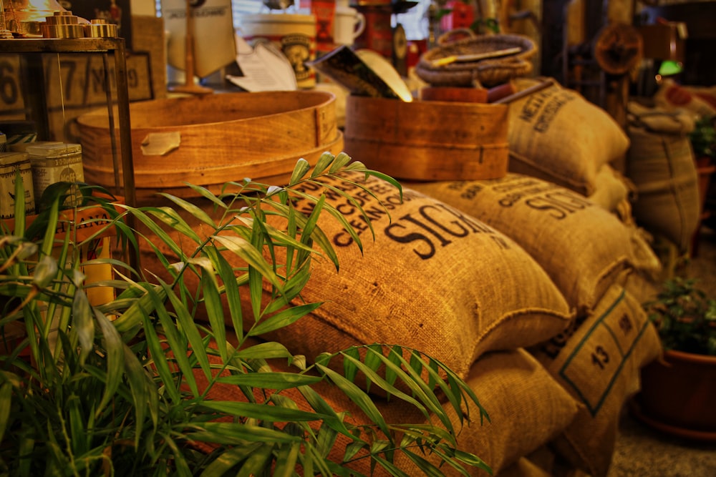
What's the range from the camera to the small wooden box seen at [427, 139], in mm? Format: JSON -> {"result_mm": 2410}
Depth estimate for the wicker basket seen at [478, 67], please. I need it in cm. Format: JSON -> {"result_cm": 271.3}
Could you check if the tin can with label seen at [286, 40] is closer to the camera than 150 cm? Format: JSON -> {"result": false}
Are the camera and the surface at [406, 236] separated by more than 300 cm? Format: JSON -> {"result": false}
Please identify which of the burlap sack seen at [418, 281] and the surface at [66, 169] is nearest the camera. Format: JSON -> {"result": "surface at [66, 169]"}
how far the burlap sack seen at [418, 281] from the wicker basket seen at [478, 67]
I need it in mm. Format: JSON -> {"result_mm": 1014}
